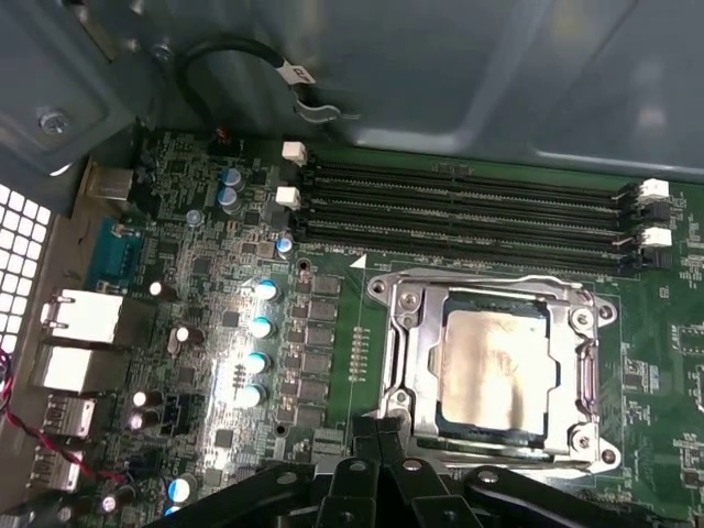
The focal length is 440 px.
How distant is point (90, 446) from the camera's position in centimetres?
15.8

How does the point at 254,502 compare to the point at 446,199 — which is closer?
the point at 254,502

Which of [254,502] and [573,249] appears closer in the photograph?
[254,502]

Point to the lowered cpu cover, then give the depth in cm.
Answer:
(413, 303), 17.5 cm

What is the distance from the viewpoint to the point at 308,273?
18.2 cm

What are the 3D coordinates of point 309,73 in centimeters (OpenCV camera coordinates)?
(-1.4, -7.1, 15.8)

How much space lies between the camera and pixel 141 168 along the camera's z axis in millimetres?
188

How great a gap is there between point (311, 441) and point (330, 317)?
48 mm

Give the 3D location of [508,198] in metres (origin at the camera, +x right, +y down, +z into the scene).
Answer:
(0.069, -0.031, 0.189)

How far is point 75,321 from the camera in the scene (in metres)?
0.149

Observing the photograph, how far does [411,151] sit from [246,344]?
0.364 ft

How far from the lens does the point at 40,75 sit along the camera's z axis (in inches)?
4.46

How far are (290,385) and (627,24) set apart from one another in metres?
0.159

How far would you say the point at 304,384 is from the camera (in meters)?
0.169

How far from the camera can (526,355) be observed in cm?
16.7

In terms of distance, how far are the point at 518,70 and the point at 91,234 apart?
16.7cm

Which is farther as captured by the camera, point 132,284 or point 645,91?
point 132,284

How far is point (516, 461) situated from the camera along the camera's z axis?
0.162 meters
